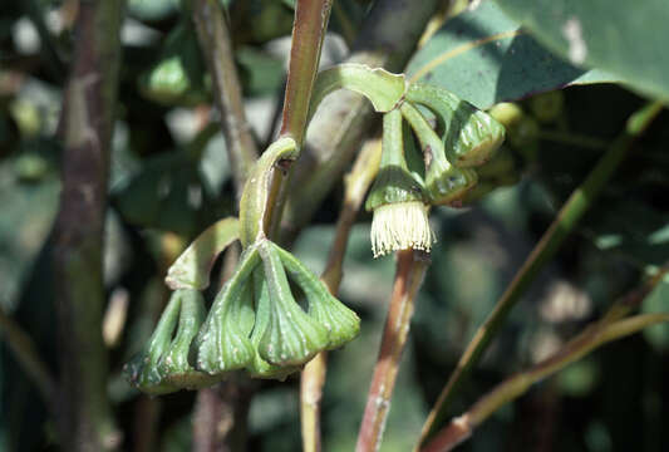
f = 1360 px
> Please work out how wide the thin twig located at (540,259) is.
4 millimetres
> What would you say the width of the green seed capsule located at (397,197) is?
11 millimetres
> Quick question, how long is the eucalyptus gum nut located at (229,323)?
24 millimetres
> Looking at this picture, how long is the green seed capsule located at (397,197)?
26 millimetres
> Estimate the camera's range to the eucalyptus gum nut located at (229,323).
248 millimetres
